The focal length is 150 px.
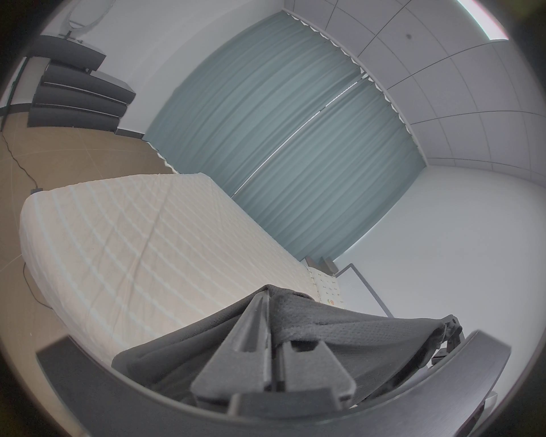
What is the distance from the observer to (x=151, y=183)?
644 mm

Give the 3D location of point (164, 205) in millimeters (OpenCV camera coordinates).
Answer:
(-531, -61, 628)

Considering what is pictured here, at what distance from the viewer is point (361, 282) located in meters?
1.420

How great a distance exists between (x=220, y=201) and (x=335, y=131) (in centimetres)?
156.5

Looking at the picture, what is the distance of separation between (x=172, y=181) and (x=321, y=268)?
6.696 ft

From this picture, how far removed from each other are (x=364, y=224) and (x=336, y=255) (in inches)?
24.13

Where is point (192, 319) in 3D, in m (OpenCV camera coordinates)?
(-0.248, 0.315, 0.371)

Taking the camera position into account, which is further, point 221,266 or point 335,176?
point 335,176

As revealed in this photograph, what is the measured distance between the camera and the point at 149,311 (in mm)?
284

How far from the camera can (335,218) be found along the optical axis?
6.235 ft

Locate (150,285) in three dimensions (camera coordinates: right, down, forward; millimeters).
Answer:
(-365, 202, 342)

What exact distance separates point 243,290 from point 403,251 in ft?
5.538

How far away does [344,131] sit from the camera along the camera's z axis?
1567mm

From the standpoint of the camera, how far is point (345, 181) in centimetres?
175.1

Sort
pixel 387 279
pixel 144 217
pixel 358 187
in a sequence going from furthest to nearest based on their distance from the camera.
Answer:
pixel 358 187, pixel 387 279, pixel 144 217

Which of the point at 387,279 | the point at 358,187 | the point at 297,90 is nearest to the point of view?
the point at 387,279

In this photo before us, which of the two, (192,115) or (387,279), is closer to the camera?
(387,279)

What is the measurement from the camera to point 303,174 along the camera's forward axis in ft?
5.698

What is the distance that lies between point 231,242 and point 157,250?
480mm

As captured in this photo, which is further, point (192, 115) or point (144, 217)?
point (192, 115)

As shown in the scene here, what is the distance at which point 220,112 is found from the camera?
151.8 cm

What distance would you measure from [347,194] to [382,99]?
150.7cm

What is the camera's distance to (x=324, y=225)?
1.932 meters
